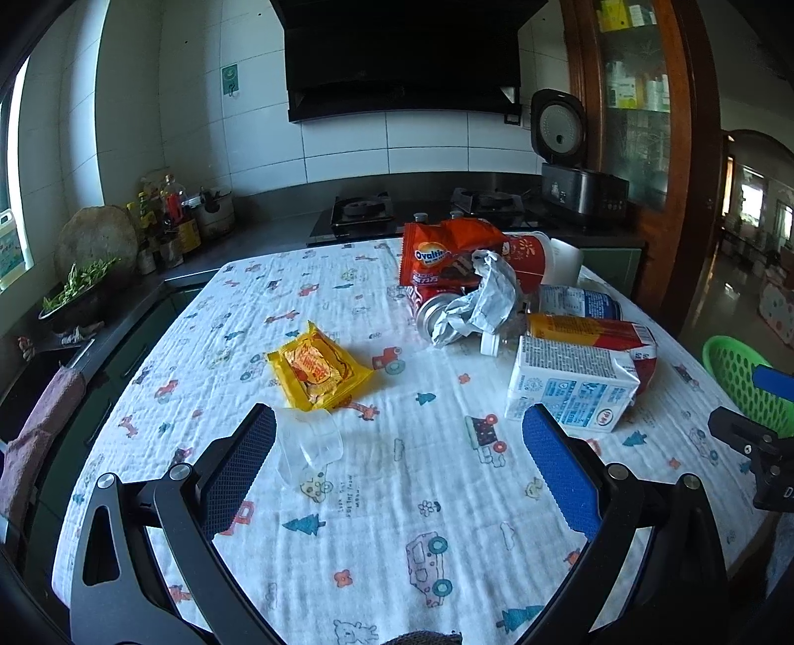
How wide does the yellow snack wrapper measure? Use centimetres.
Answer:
About 7.4 centimeters.
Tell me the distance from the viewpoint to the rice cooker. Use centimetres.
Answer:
About 92.2 centimeters.
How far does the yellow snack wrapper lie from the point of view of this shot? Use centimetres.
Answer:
About 29.5 centimeters.
